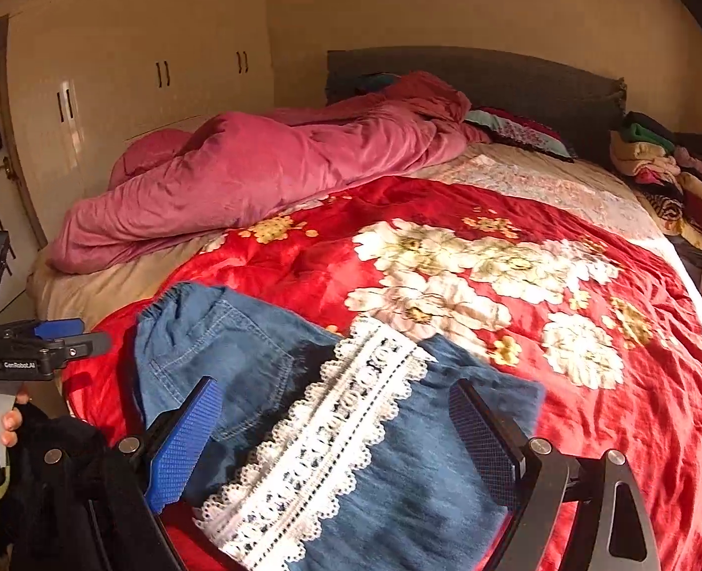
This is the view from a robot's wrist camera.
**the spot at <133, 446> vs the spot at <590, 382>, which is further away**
The spot at <590, 382>

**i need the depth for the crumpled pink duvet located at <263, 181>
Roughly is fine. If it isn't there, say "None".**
0.51 metres

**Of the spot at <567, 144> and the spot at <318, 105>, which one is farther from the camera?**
The spot at <318, 105>

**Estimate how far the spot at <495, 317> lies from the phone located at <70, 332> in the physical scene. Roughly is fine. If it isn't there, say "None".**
None

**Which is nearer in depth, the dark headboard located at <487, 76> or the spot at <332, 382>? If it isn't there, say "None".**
The spot at <332, 382>

